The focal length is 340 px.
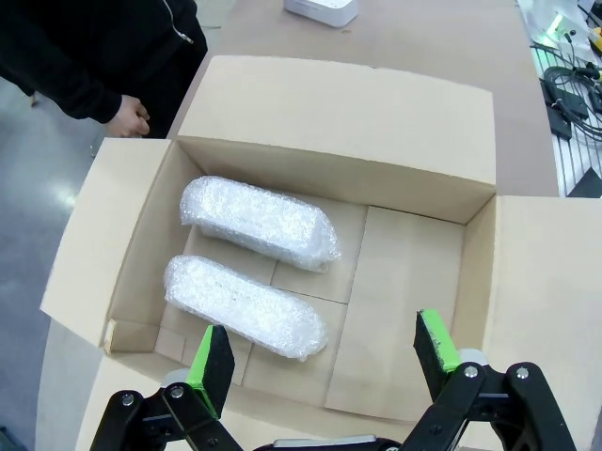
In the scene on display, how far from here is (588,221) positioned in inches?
9.49

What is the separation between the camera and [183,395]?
9.0 cm

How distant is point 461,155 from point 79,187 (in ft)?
6.247

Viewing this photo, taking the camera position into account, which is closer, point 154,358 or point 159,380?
point 159,380

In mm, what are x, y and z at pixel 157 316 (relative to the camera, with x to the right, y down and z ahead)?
(-176, 107, 386)

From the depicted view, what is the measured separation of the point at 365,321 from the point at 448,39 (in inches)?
19.39

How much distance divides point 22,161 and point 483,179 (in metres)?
2.657

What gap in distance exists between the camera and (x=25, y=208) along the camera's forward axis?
1635mm

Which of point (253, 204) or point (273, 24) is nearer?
point (253, 204)

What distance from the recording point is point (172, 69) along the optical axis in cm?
64.7

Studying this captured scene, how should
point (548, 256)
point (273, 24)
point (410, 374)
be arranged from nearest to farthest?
point (548, 256)
point (410, 374)
point (273, 24)

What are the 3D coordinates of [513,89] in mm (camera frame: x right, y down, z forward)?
(349, -229, 450)

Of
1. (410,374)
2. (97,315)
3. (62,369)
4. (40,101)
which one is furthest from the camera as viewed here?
(40,101)

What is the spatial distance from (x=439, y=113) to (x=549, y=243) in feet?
0.568

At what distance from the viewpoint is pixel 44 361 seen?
51.27 inches

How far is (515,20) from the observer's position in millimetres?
505

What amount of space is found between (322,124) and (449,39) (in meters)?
0.367

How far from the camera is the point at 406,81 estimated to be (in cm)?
33.8

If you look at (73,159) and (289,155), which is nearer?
(289,155)

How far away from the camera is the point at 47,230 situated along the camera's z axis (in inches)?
60.77

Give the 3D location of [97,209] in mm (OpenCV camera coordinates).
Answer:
(-233, -24, 344)

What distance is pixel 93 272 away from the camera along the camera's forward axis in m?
0.318

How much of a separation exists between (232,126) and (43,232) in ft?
6.013
